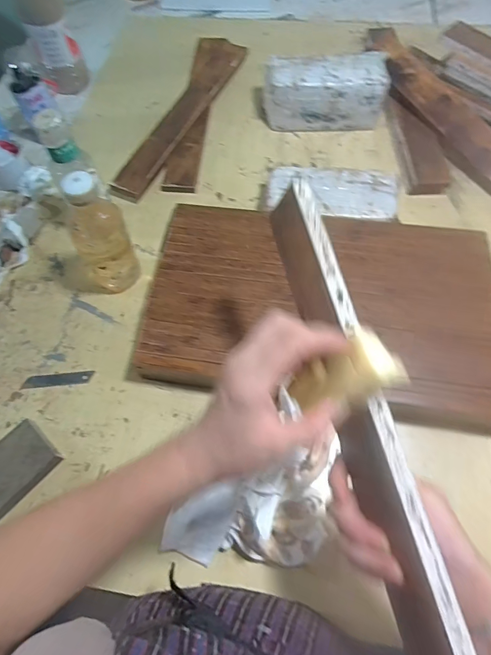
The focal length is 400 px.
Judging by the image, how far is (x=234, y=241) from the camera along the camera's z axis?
585mm

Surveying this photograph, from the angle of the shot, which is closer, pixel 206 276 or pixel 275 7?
pixel 206 276

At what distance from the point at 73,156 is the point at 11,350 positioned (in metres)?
0.294

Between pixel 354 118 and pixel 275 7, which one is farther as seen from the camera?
pixel 275 7

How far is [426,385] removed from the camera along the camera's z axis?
48.9 cm

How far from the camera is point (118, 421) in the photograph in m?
0.533

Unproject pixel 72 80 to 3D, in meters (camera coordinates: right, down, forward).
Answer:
(-0.385, -0.548, 0.827)

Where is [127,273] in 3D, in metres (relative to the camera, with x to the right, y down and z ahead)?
(-0.177, -0.081, 0.581)

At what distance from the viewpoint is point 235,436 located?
277 mm

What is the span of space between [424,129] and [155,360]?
2.099 feet

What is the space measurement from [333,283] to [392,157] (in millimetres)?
536

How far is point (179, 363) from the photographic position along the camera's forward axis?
512 mm

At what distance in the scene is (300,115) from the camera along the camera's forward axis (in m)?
0.735

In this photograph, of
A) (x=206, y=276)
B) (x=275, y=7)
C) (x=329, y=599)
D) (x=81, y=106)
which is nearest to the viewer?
(x=329, y=599)

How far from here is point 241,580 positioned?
1.500 ft

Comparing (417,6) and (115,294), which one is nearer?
(115,294)

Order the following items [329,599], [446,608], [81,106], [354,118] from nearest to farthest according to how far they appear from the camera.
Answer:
[446,608]
[329,599]
[354,118]
[81,106]

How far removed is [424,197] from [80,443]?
26.39 inches

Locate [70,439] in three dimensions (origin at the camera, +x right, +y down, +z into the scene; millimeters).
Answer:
(-230, 144, 522)

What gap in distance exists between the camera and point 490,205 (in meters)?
0.681

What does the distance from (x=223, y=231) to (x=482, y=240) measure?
37.2 centimetres

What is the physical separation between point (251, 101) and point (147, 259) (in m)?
0.425

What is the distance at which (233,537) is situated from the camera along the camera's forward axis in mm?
456
